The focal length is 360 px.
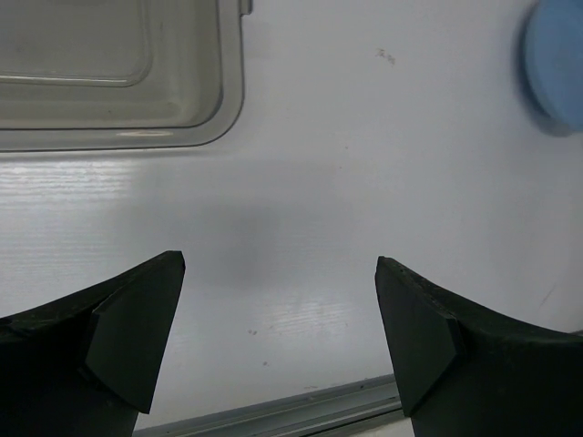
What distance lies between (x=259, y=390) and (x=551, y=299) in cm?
48.4

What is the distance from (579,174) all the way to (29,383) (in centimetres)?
70.5

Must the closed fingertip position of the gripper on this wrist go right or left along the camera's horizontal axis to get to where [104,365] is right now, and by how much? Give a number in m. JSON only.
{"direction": "left", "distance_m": 0.041}

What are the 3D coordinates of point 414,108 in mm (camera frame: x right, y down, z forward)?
(146, -134, 421)

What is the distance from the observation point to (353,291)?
41.7 centimetres

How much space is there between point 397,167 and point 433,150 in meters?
0.058

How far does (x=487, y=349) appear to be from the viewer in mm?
64

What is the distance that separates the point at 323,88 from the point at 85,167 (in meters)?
0.240

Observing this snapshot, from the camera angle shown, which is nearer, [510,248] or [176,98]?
[176,98]

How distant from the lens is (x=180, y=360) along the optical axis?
13.76 inches

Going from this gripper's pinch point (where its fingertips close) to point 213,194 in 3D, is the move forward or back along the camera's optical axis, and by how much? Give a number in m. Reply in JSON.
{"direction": "forward", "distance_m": 0.195}

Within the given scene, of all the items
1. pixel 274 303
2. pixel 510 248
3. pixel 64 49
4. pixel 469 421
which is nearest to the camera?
pixel 469 421

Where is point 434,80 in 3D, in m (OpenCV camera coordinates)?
(0.171, -0.170, 0.427)

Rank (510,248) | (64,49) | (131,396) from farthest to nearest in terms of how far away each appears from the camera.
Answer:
(510,248) > (64,49) > (131,396)

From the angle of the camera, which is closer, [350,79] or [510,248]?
[350,79]

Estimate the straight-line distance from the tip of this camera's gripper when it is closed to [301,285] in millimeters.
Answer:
247

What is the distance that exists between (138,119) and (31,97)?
0.261ft

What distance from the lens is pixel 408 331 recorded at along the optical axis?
0.349 feet

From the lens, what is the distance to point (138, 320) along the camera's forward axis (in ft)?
0.358

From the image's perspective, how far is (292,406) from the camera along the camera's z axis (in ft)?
1.337

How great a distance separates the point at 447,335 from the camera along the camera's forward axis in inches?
3.12

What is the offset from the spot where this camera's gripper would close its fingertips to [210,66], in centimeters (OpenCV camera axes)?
(-5.9, -14.2, 13.6)

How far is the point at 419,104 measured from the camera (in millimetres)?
423

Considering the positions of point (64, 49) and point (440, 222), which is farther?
point (440, 222)

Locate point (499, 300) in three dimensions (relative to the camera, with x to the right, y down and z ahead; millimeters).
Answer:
(301, 114, 513)

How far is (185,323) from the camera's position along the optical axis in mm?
347

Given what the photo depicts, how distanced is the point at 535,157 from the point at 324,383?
1.415 feet
